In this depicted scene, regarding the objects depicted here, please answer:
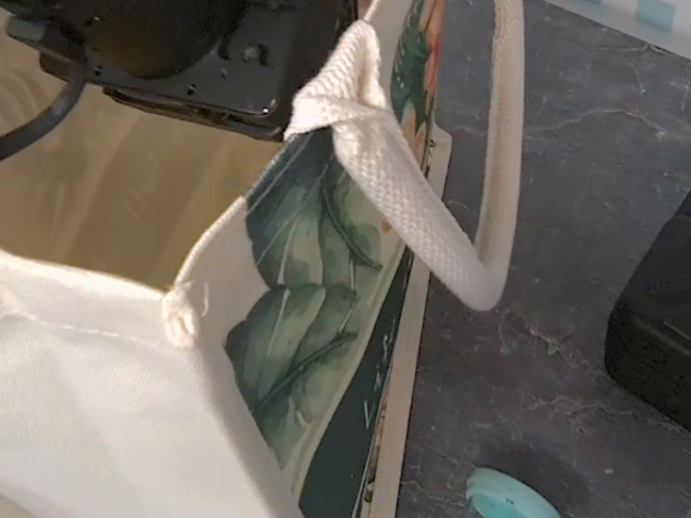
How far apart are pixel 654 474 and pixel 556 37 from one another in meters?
0.311

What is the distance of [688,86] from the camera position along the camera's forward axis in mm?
486

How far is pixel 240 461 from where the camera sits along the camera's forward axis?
187 mm

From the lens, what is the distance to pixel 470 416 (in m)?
0.387

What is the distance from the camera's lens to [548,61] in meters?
0.522

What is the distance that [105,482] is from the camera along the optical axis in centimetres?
21.9

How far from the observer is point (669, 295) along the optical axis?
0.334 metres

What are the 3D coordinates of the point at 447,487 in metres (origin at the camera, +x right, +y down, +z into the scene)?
(0.050, 0.103, 0.370)

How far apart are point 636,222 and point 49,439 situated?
354 millimetres

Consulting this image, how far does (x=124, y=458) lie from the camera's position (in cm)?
20.2

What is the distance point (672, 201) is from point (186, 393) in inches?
14.50

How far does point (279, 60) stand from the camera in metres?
0.204

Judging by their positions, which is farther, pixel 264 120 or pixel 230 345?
pixel 264 120

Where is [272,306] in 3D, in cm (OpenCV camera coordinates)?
(-1.7, 0.9, 17.1)

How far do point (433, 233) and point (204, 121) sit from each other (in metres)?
0.087

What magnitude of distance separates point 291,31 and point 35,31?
69mm

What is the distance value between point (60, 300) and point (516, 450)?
0.928 ft

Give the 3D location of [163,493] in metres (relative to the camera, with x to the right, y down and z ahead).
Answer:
(-0.052, 0.061, 0.215)

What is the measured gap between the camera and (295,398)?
203 mm
